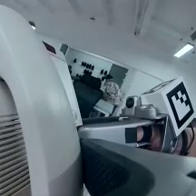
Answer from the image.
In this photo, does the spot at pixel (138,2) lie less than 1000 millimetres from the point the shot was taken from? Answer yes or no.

no

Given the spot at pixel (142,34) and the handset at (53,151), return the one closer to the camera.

The handset at (53,151) is nearer the lens.

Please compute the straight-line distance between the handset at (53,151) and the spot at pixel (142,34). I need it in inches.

~226.4 inches

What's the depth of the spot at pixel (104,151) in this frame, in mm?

97 millimetres.

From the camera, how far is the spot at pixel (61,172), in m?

0.083 metres, roughly.

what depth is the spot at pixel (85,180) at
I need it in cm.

Approximately 10.8 centimetres.

